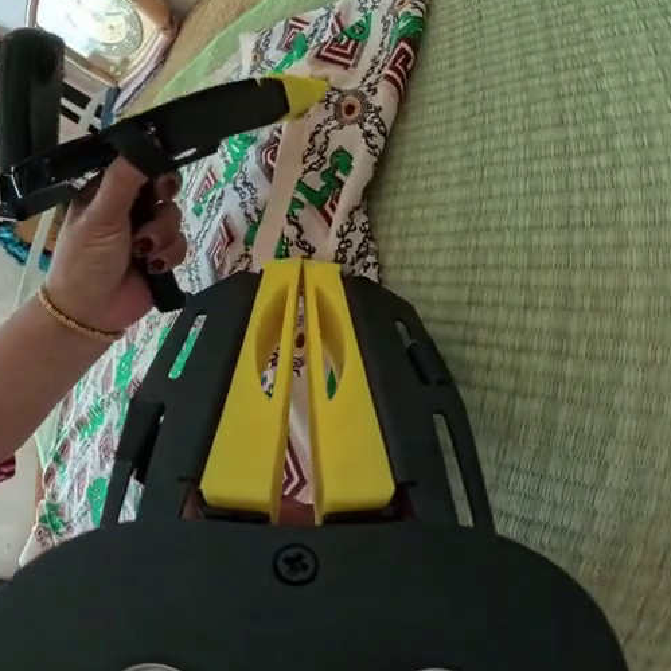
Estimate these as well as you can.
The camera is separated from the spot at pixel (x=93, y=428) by 465 millimetres.
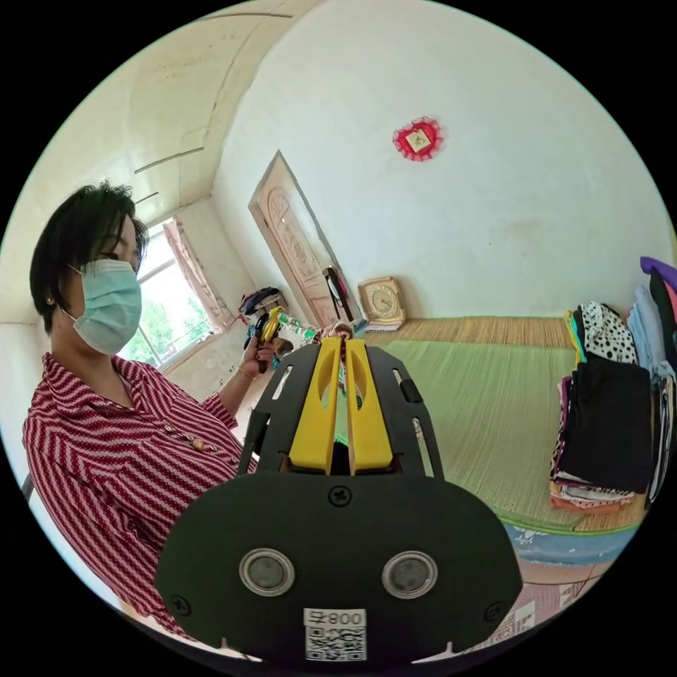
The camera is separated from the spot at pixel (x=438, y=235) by 1011 millimetres.
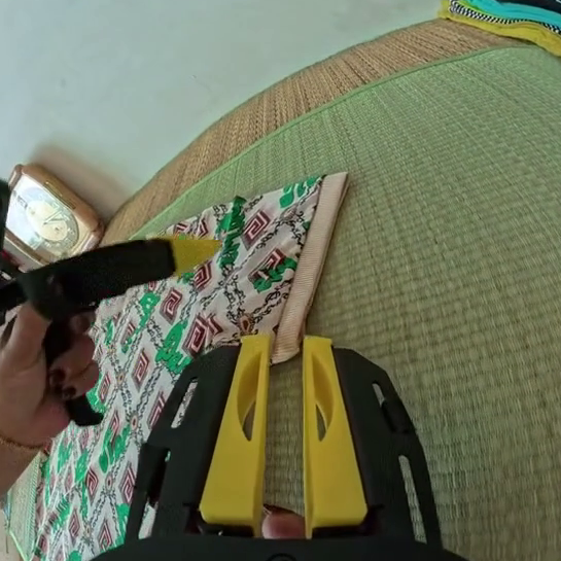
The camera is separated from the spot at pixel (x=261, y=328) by 260 millimetres.
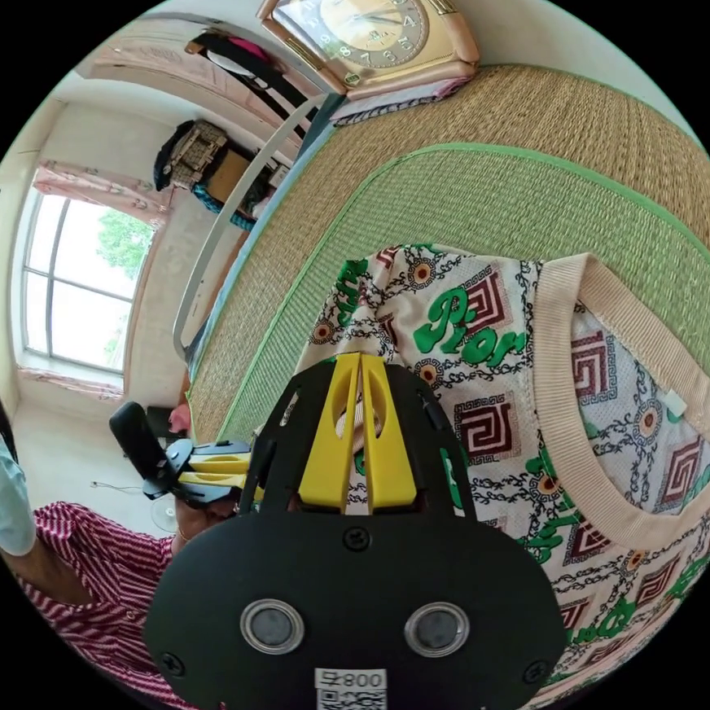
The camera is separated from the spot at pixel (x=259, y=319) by 444 millimetres.
